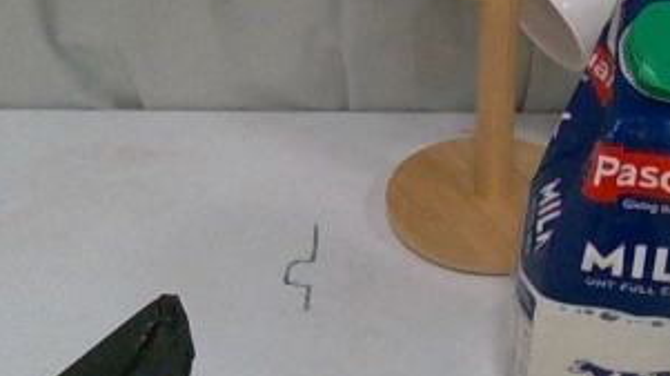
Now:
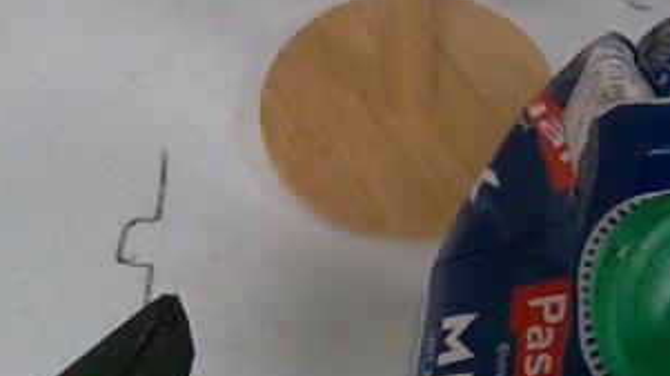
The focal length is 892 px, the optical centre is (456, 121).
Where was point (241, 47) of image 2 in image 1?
[368, 169]
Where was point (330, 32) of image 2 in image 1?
[434, 155]
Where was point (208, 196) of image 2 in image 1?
[349, 250]
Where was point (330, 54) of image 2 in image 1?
[435, 167]
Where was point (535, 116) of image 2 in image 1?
[591, 69]
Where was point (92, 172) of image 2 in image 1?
[266, 234]
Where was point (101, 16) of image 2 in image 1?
[268, 150]
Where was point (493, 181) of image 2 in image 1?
[567, 117]
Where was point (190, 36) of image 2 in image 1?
[332, 163]
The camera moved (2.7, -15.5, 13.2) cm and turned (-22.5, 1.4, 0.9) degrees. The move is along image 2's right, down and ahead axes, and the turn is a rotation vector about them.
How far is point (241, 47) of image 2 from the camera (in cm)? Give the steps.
Match in image 1: (368, 169)
Lens distortion: small
Without the rotation = (368, 169) rotated by (22.5, -1.4, -0.9) degrees = (338, -192)
Parallax in y = -192 − 47 = -239 px
Pixels from centre = -192 − 121 = -313 px
Depth = (focal length × move down − pixels from centre × move ahead) / parallax = (892 × (-15.5) − (-313) × 13.2) / (-239) = (-13826 − (-4131.6)) / (-239) = -9694.4 / (-239) = 40.6 cm
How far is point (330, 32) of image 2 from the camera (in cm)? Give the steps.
Match in image 1: (434, 155)
Lens distortion: small
Without the rotation = (434, 155) rotated by (22.5, -1.4, -0.9) degrees = (407, -209)
Parallax in y = -209 − 32 = -241 px
Pixels from centre = -209 − 121 = -330 px
Depth = (focal length × move down − pixels from centre × move ahead) / parallax = (892 × (-15.5) − (-330) × 13.2) / (-241) = (-13826 − (-4356)) / (-241) = -9470 / (-241) = 39.3 cm
